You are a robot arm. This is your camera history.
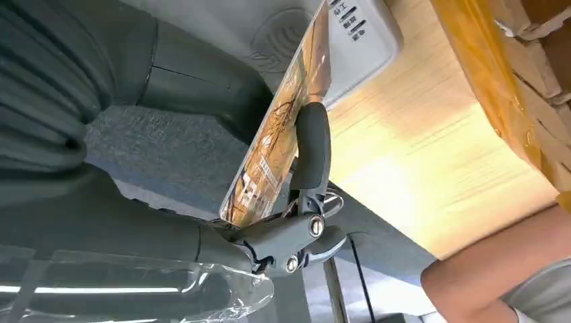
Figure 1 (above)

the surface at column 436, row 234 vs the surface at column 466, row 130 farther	the surface at column 436, row 234
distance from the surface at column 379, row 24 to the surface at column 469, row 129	16.4 cm
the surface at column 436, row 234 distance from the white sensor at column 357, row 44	35.0 cm
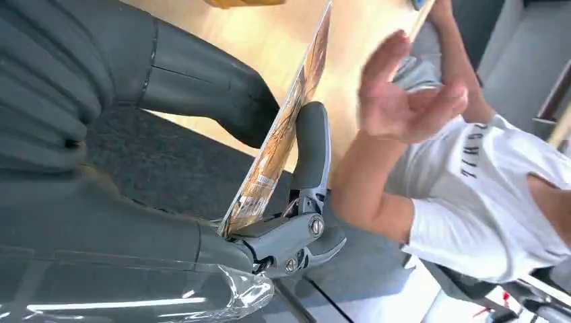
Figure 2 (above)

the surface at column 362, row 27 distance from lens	46.6 cm
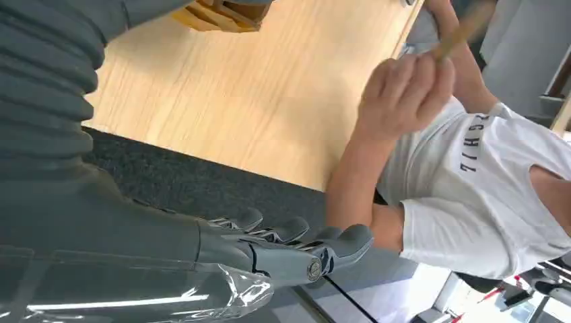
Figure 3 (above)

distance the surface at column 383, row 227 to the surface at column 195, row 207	95.3 cm
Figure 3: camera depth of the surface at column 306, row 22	39.4 cm
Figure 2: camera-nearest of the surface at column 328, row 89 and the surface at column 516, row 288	the surface at column 328, row 89
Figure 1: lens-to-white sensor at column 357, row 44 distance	13.4 cm
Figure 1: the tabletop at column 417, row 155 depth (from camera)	25.8 cm
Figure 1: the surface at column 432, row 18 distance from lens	16.7 cm
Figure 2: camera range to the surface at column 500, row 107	252.8 cm
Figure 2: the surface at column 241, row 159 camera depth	137.1 cm
